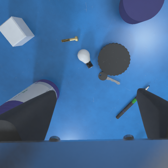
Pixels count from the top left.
Up/down (gripper camera) from the tool axis to the cylinder - up
the block above/below tool axis (wrist cam) - up by 43 millimeters
the key forward distance from tips along the approach axis - 137 millimeters
the block left/right of gripper - left
the key offset from gripper (L/R) - right by 15 millimeters
fingertip-to-cylinder lateral offset - right by 55 millimeters
